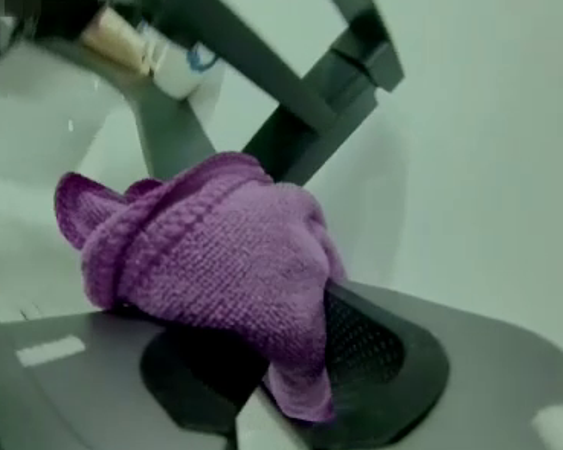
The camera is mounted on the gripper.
In this photo, of the point at (218, 122) and the point at (460, 32), the more distant one is the point at (218, 122).
The distance between the camera and the faucet at (325, 77) comes out to 11.7 cm.
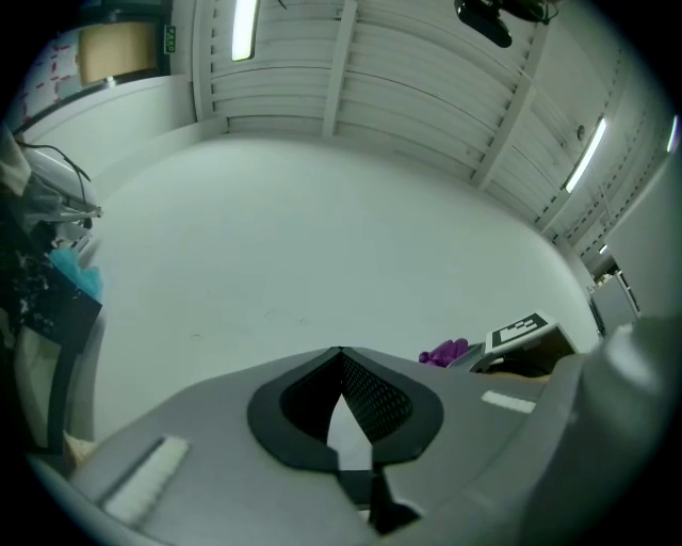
In this photo, of the point at (248, 331) and the point at (320, 268), the more distant one is the point at (320, 268).
The distance between the camera and the point at (320, 319) comes out to 31.3 cm.
